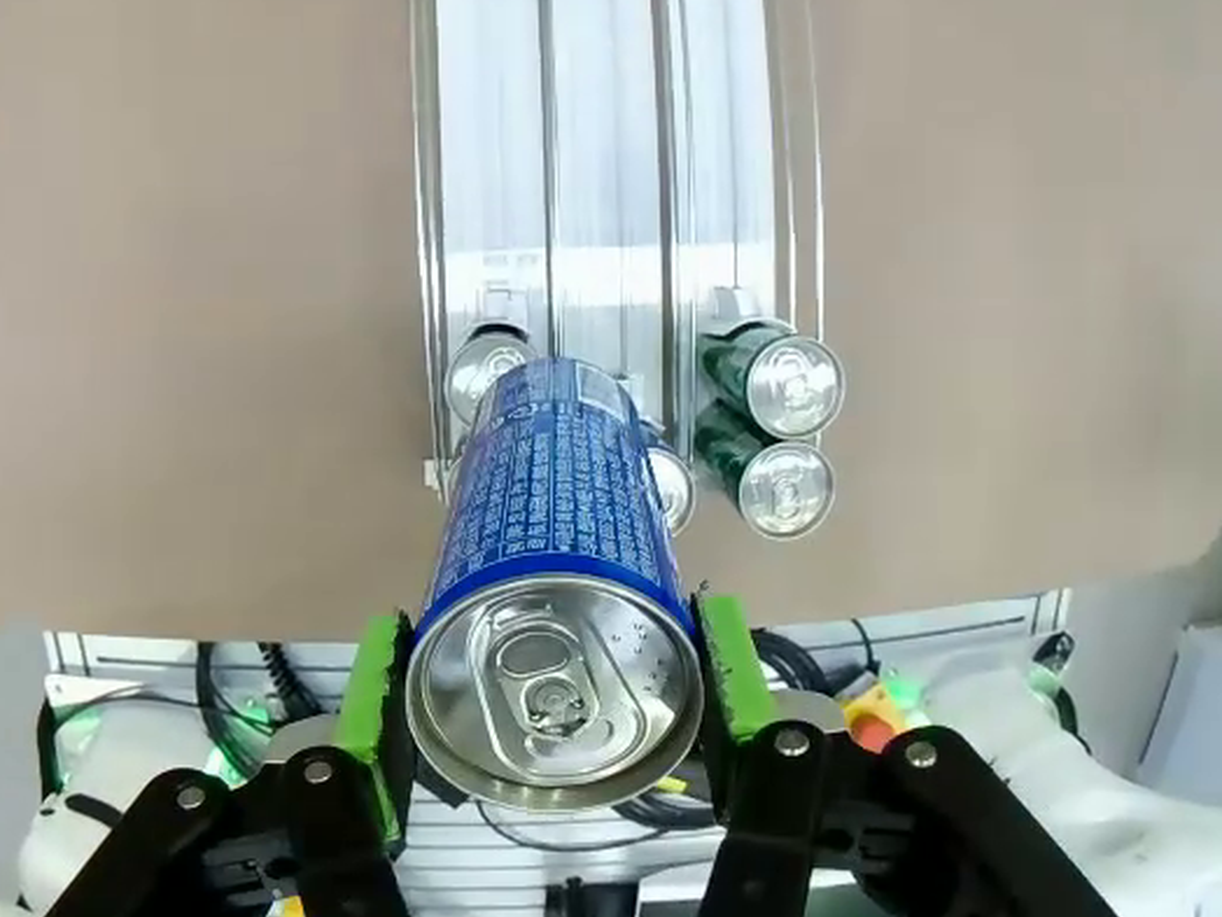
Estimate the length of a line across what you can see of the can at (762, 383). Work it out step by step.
Physical size ≈ 4.9 cm
Opposite edges: (739, 410), (804, 336)
Size in pixels = √((804 − 739)² + (410 − 336)²) = 98 px
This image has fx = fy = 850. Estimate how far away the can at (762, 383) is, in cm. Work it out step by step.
Depth = focal length × physical size ÷ size in pixels = 850 × 4.9 ÷ 98 = 42.5 cm
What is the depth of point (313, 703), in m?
0.745
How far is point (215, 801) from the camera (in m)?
0.105
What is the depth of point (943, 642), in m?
0.729
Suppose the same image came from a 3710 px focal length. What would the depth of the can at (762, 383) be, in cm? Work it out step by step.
Depth = focal length × physical size ÷ size in pixels = 3710 × 4.9 ÷ 98 = 185.5 cm
